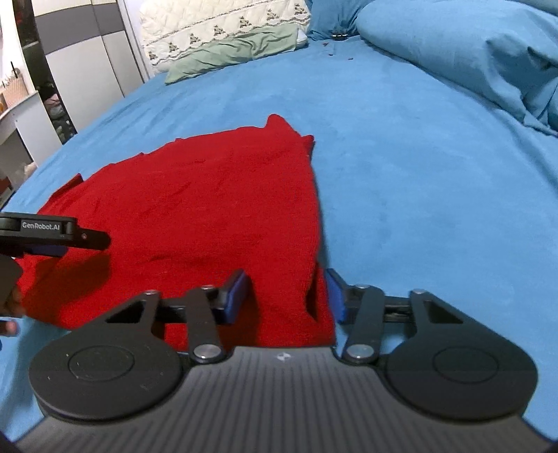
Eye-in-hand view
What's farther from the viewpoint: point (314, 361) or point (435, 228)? point (435, 228)
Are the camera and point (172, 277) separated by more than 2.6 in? yes
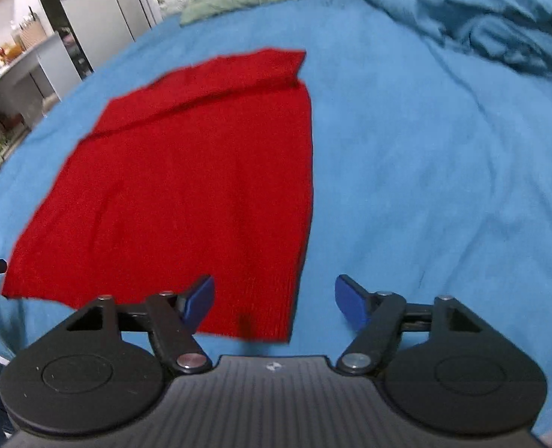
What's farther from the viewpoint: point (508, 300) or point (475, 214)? point (475, 214)
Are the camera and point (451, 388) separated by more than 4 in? no
